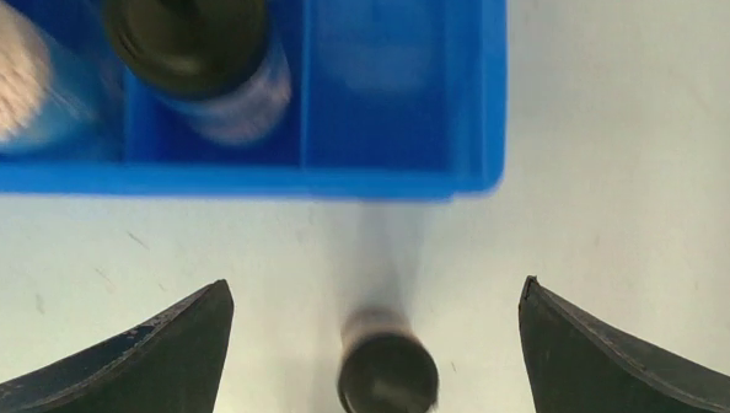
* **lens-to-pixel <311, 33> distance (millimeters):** 321
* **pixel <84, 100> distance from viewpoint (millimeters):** 248
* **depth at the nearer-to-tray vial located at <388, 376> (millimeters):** 207
